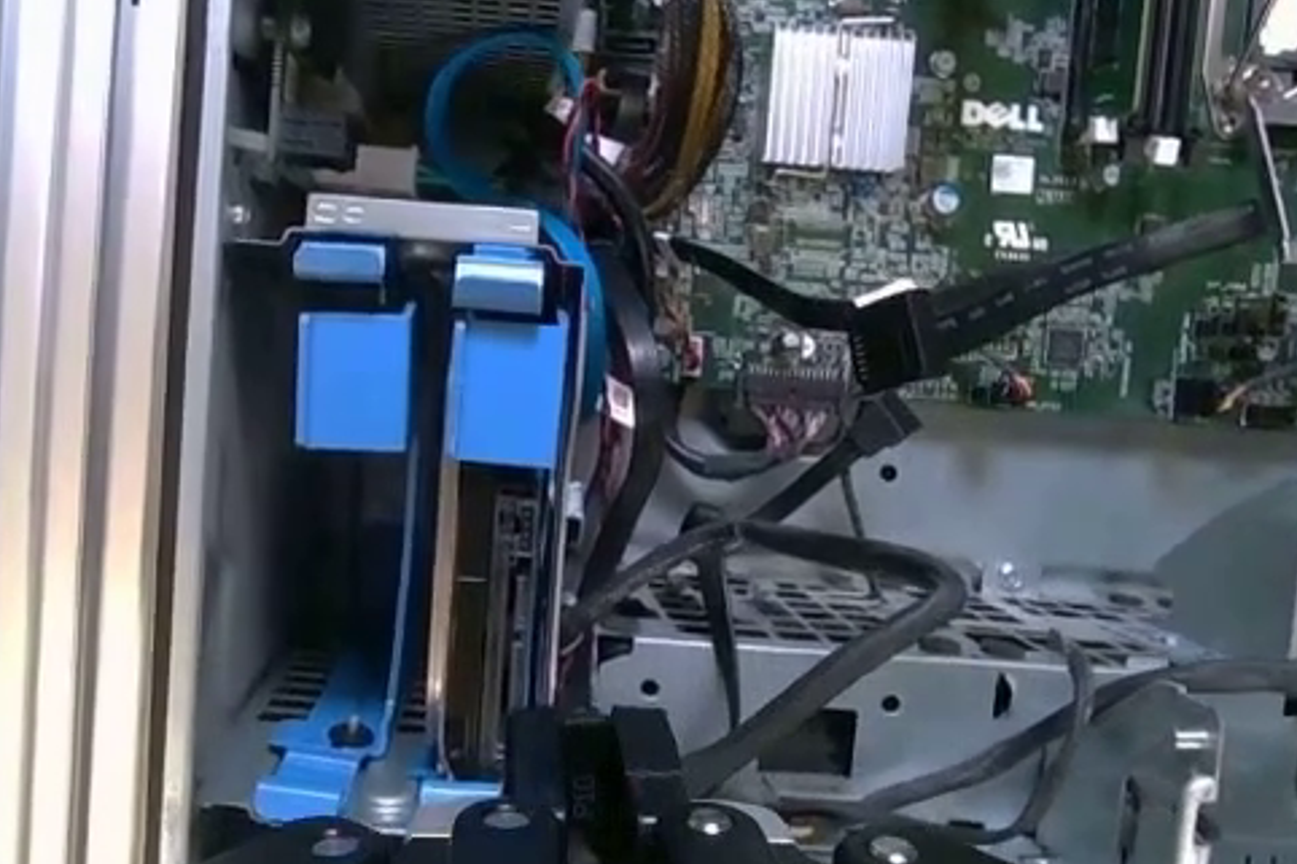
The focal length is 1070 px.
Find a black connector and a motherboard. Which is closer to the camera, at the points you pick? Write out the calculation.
Black connector: at (894, 327), depth ≈ 16.1 cm
Motherboard: at (1064, 133), depth ≈ 33.2 cm
Comparison: 16.1 < 33.2
Closer: black connector
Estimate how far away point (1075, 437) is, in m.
0.352
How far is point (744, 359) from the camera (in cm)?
33.8
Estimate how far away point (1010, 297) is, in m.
0.182
